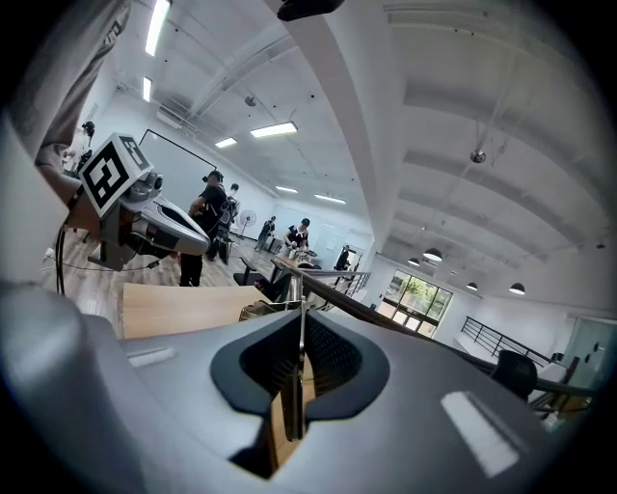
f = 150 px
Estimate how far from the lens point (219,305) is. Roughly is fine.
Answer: From the lens, point (219,305) is about 0.6 metres away.
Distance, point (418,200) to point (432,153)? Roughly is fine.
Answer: Between point (418,200) and point (432,153), the distance is 1.8 metres.
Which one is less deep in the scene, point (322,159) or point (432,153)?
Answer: Point (322,159) and point (432,153) differ in depth, and the closer of them is point (432,153).
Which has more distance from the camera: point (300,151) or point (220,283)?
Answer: Of point (220,283) and point (300,151), the camera is farther from point (300,151).
